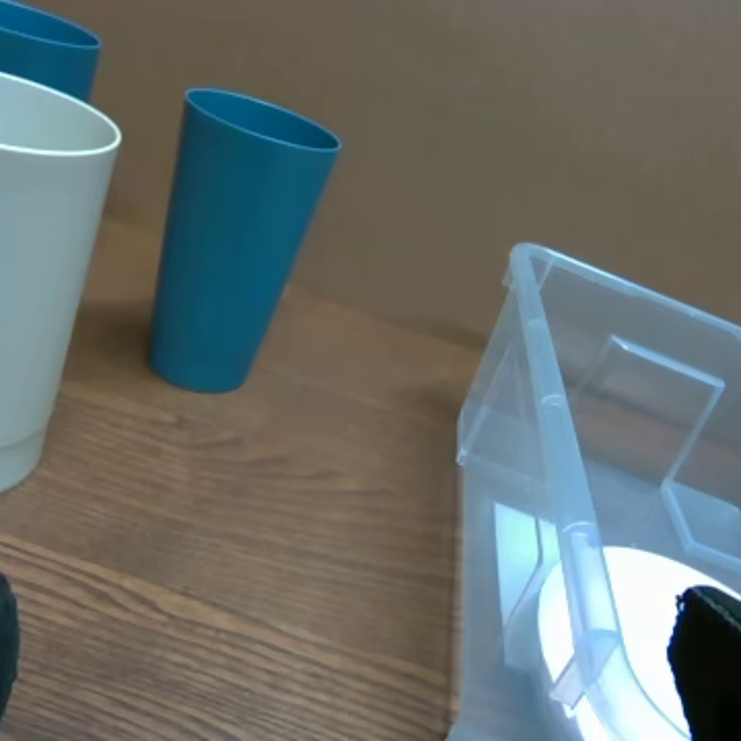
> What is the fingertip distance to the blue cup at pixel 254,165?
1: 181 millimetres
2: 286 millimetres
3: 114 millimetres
2
